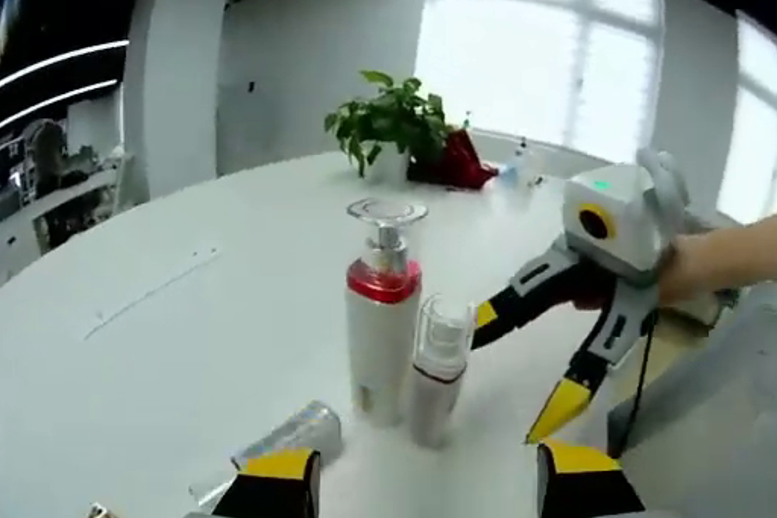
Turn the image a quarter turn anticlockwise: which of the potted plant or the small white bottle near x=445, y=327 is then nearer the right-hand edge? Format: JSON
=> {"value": "the small white bottle"}
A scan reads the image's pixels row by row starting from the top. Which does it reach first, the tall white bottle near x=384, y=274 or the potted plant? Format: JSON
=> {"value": "the potted plant"}
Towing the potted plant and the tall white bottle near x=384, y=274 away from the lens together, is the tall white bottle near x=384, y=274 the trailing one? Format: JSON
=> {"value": "yes"}
